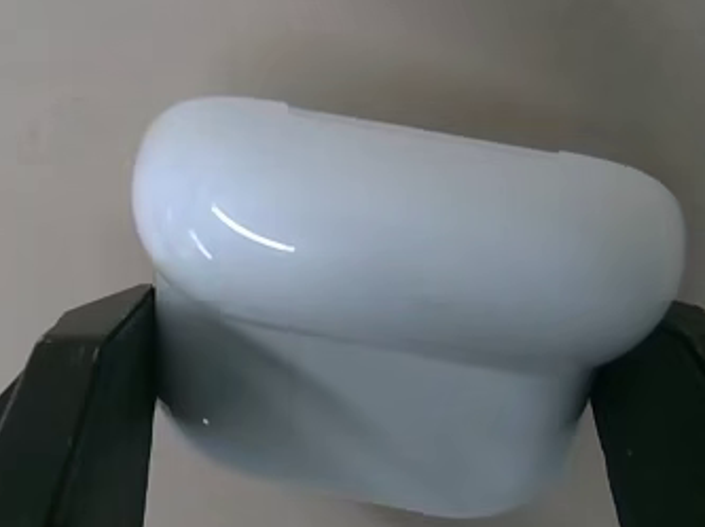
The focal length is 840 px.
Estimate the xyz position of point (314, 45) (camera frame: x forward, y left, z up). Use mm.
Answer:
(88, 4, 23)

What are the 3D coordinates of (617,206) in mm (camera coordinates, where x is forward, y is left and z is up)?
(80, -25, 5)

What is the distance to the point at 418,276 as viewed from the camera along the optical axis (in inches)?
3.01

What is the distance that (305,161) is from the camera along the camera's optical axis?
7.9 centimetres

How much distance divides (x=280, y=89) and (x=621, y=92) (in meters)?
0.04

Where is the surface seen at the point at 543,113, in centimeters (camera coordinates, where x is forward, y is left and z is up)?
(8.8, -2.0, 1.6)

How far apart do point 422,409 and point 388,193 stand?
24 mm

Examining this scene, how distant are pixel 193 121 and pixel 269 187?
0.038ft

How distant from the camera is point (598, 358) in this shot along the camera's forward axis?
8.2 cm

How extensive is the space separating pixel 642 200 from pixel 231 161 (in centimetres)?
4.0

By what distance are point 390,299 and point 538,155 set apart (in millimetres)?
22

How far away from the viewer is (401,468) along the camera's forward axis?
93 mm

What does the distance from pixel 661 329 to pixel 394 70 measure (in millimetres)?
37

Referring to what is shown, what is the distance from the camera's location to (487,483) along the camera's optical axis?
0.300ft

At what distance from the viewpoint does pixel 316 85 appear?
8.9cm

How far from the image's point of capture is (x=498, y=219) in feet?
0.25

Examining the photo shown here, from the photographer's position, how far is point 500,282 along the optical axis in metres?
0.08

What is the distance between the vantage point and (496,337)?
0.259ft
